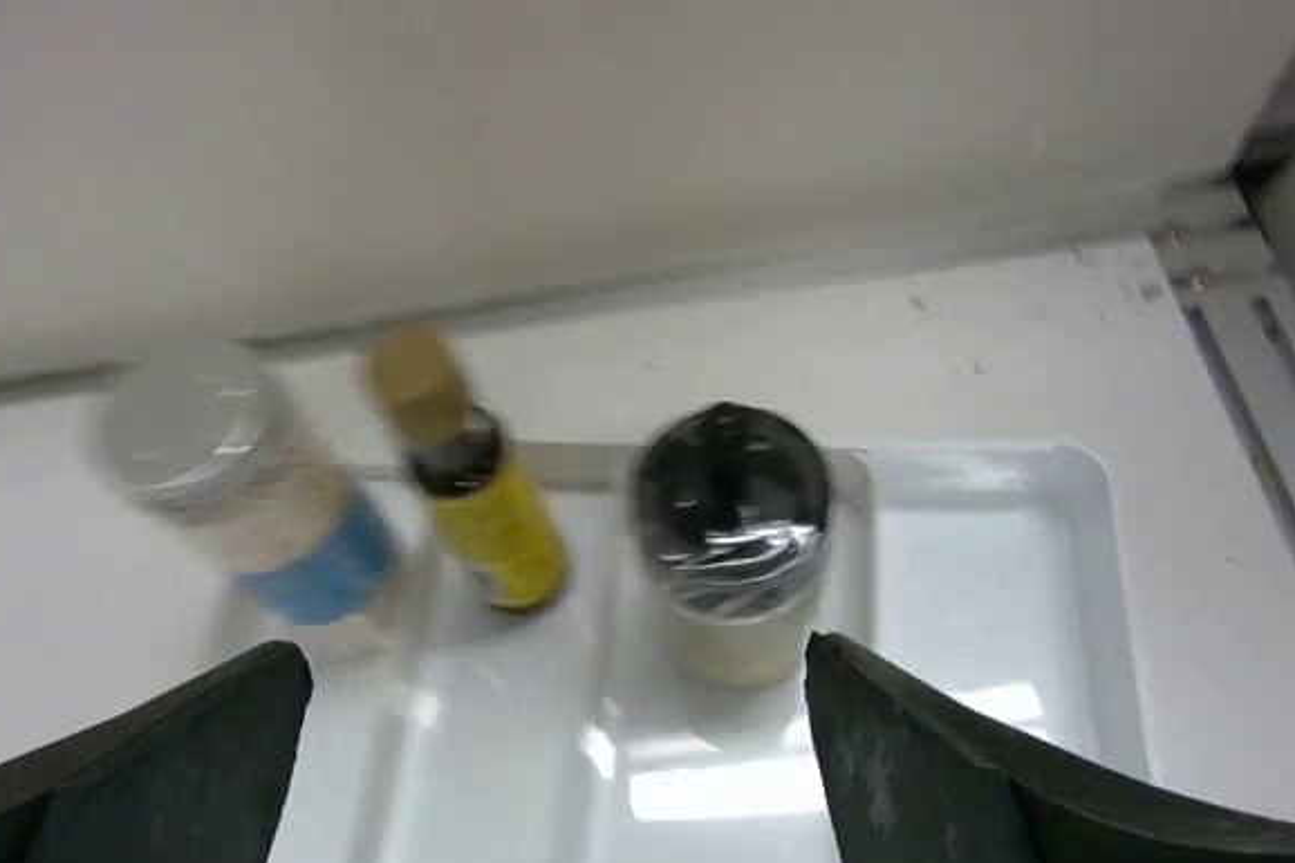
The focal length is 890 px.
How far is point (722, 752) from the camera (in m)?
0.34
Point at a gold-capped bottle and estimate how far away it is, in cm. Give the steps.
Pixel: (487, 507)
Opposite edges: (424, 490), (512, 446)
Size in pixels = √((512 - 424)² + (490 - 446)²) = 98 px
Actual size ≈ 3.2 cm
Distance from the camera = focal length × actual size / size in pixels = 890 × 3.2 / 98 = 29.1 cm
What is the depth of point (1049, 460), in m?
0.34
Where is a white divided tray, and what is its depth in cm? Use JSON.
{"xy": [552, 855], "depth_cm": 33.2}
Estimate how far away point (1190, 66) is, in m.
0.37
